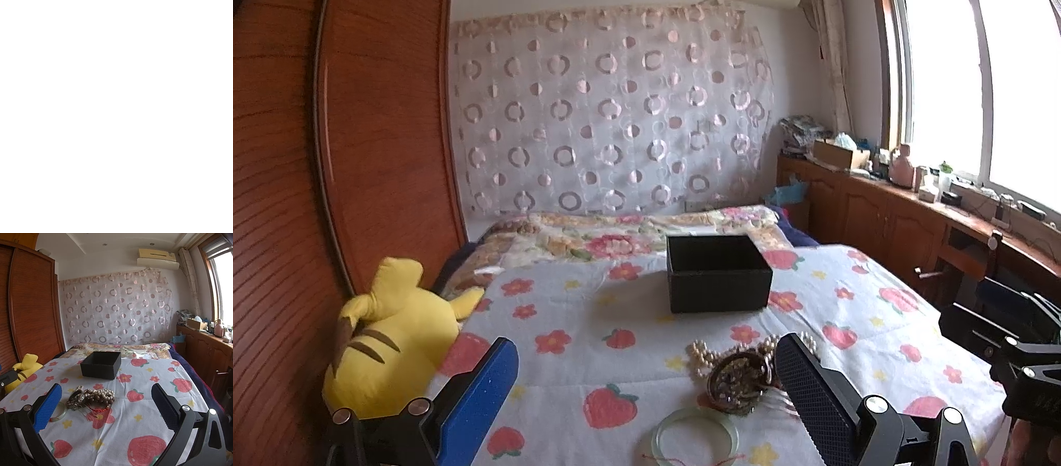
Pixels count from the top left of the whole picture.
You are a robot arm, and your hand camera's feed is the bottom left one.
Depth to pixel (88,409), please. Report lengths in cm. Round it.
25 cm
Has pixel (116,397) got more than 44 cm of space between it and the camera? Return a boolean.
false
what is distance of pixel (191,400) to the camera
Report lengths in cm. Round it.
24 cm
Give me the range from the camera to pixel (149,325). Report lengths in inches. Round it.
84 in
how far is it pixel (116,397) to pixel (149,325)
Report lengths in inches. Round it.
81 in
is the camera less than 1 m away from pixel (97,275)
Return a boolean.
false
